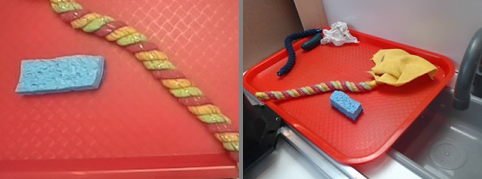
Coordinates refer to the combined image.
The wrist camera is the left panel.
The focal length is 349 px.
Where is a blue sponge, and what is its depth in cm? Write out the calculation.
Position in the image: (61, 75)
Edges: (19, 78), (104, 70)
Size in pixels = √((104 − 19)² + (78 − 70)²) = 85 px
True size ≈ 6.9 cm
Distance = focal length × true size / size in pixels = 349 × 6.9 / 85 = 28.3 cm
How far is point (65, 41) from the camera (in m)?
0.287
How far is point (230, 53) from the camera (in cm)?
28.7
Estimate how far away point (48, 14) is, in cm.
28.9
